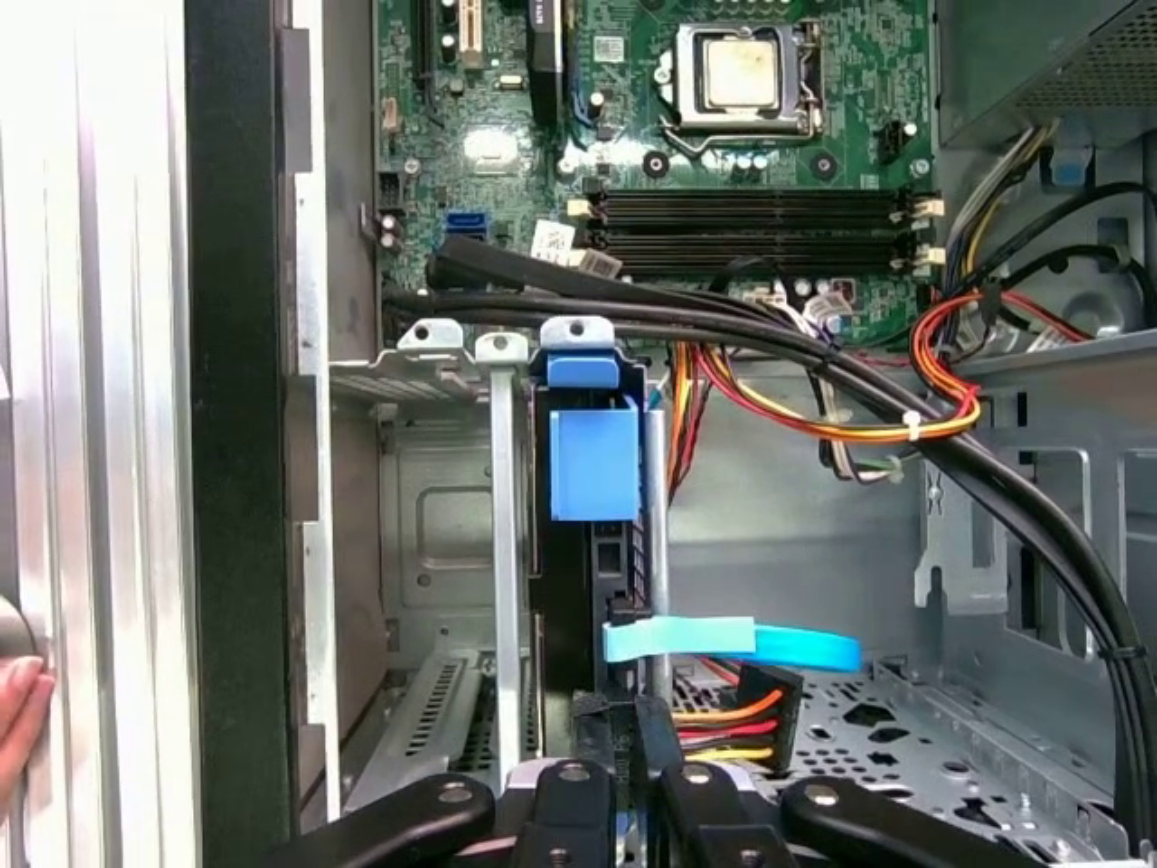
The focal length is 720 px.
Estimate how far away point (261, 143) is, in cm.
14.8
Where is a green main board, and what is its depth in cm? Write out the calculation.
Pixel: (476, 145)
Edge pixels: (378, 144), (931, 144)
Size in pixels = 931 - 378 = 553 px
Physical size ≈ 24.5 cm
Depth = focal length · physical size / size in pixels = 720 · 24.5 / 553 = 31.9 cm
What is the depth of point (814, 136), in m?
0.315
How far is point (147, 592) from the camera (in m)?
0.317
